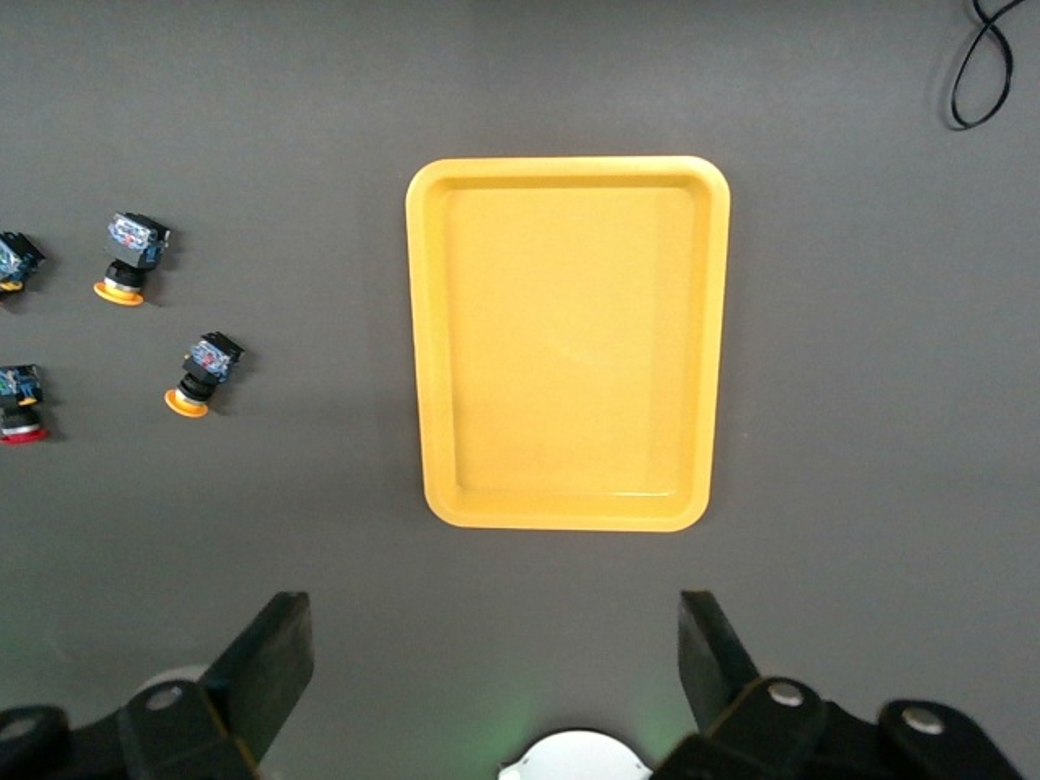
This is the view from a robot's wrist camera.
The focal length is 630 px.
Width-wise, the yellow tray at pixel (569,343) comes in at 0.269 m.
From where the picture was taken, the yellow-capped buttons at pixel (127,257) is about 0.560 m away.
The yellow tray at pixel (569,343) lies at a distance from the yellow-capped buttons at pixel (127,257) of about 0.405 m.
